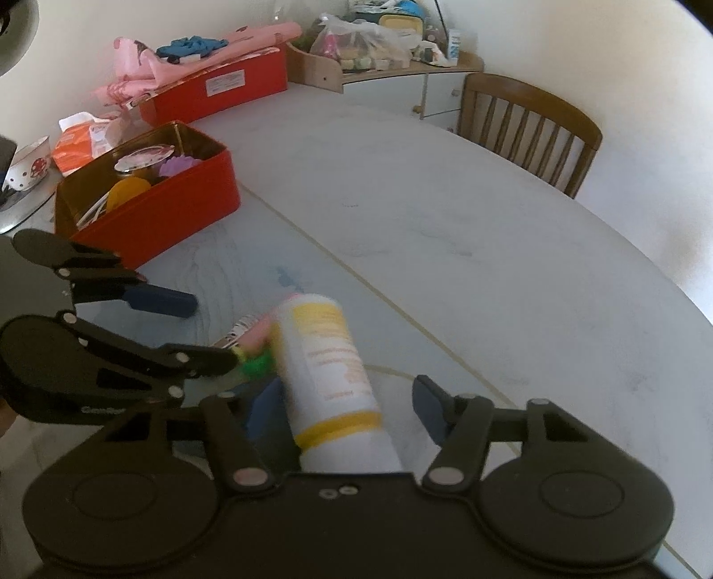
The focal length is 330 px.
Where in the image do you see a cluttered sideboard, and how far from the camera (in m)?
(401, 67), 0.639 m

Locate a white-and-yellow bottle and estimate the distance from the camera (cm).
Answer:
(329, 369), 13.3 cm

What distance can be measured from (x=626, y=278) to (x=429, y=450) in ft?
0.926

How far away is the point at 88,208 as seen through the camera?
0.317m

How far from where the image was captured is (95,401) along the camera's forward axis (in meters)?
0.093

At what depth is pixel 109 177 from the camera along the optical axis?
32.1 centimetres

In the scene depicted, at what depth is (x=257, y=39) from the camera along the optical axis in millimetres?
430

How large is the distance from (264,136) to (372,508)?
18.99 inches

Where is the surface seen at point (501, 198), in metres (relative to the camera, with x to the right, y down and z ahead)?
(0.169, -0.117, 0.326)

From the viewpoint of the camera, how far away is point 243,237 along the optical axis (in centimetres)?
28.0

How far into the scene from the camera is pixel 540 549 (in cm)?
3.4

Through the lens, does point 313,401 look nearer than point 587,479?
No

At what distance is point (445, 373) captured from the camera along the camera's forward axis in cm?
20.1

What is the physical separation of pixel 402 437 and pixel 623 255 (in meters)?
0.328

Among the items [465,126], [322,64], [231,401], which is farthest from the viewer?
[465,126]

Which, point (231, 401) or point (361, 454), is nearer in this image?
point (231, 401)

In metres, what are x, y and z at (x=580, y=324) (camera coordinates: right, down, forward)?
(0.188, 0.017, 0.222)

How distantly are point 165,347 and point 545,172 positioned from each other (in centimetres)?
103.6

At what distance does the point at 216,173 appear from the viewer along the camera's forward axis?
0.865 feet
